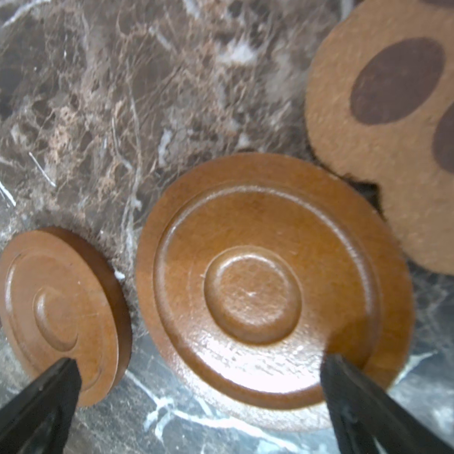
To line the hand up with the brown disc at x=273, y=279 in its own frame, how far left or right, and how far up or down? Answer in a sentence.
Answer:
You'd move 30 millimetres right and 25 millimetres up.
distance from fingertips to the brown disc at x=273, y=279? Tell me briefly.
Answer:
Around 43 millimetres, I'd say.
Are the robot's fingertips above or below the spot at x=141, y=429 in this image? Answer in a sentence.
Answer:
The robot's fingertips appear above the spot at x=141, y=429 in the image.
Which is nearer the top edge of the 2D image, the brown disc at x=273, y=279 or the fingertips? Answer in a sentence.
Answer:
The brown disc at x=273, y=279 is closer to the top edge than the fingertips.
